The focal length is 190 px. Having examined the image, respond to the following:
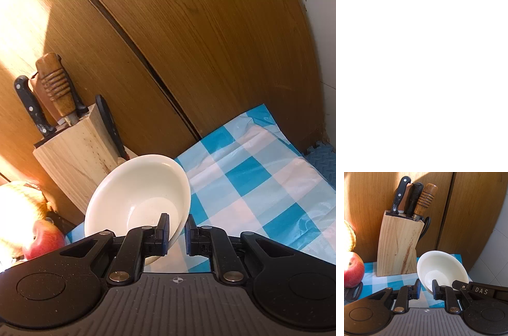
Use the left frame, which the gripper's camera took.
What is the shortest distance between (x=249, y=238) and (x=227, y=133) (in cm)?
30.1

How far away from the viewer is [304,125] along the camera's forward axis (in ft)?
1.383

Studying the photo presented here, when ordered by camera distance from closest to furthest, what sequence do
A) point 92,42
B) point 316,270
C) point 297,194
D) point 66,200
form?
point 316,270, point 297,194, point 92,42, point 66,200

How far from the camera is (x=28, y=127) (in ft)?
0.925

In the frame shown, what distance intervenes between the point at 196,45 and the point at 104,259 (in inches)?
12.52

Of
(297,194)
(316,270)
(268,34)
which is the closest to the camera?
(316,270)

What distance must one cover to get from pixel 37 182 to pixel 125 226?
296 millimetres

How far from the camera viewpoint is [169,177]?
0.556ft

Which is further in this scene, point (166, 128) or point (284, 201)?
point (166, 128)

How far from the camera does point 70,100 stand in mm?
215

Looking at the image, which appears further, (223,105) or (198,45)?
(223,105)

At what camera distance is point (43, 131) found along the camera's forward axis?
250mm

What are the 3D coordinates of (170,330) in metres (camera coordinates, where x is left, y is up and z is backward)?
(0.000, -0.038, -0.034)

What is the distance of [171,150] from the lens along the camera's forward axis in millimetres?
388

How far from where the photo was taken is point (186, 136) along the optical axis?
378mm

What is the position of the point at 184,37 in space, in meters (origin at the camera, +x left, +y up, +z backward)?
(-0.024, 0.209, -0.257)

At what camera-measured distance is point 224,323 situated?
0.114 feet

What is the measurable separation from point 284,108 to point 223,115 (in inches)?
6.46

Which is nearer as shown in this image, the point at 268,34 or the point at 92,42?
the point at 92,42

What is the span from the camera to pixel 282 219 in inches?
7.96

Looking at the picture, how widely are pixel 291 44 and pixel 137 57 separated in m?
0.317

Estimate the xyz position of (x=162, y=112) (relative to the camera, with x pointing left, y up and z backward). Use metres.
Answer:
(0.011, 0.099, -0.337)

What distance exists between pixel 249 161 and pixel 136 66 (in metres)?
0.239
